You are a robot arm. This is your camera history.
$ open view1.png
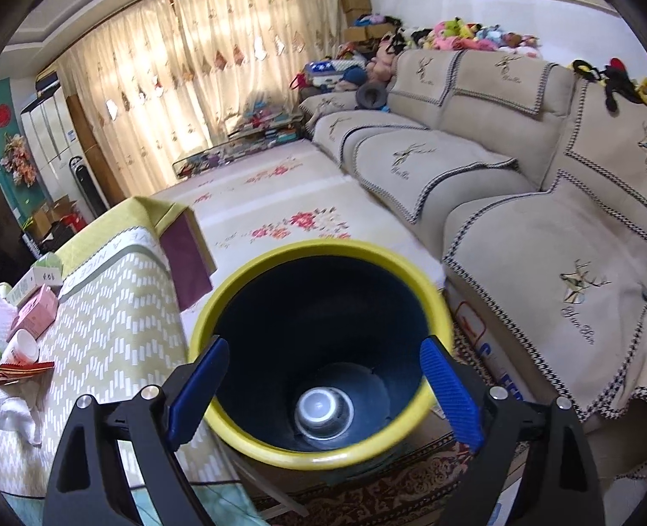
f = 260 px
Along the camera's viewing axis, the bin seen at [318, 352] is 39.7 cm out.
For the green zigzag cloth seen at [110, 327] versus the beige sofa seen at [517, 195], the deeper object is the beige sofa.
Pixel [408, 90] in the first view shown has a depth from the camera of 144.5 cm.
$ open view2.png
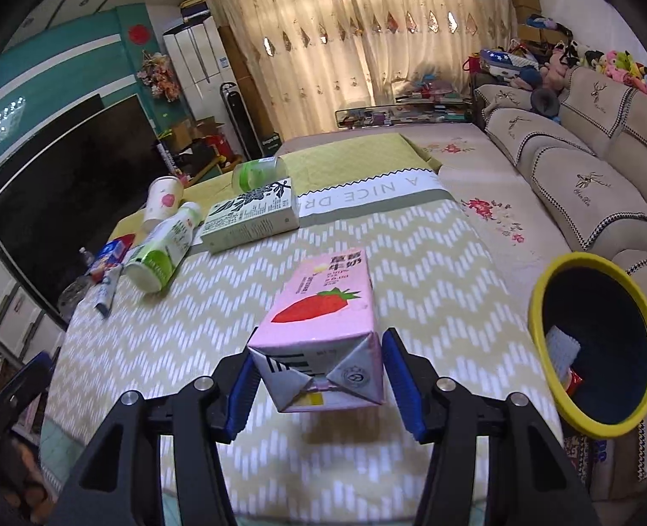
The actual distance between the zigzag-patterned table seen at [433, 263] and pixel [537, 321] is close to 12.7 cm.
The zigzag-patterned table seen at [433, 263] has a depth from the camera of 21.4 cm.
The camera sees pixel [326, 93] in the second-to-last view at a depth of 180.1 cm.
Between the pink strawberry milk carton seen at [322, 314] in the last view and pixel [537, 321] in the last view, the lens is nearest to the pink strawberry milk carton seen at [322, 314] in the last view.
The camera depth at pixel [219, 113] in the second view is 206.7 cm.
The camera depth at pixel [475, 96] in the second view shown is 161.1 cm.
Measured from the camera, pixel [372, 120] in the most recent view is 215.0 cm away.
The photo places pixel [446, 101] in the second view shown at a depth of 184.9 cm.
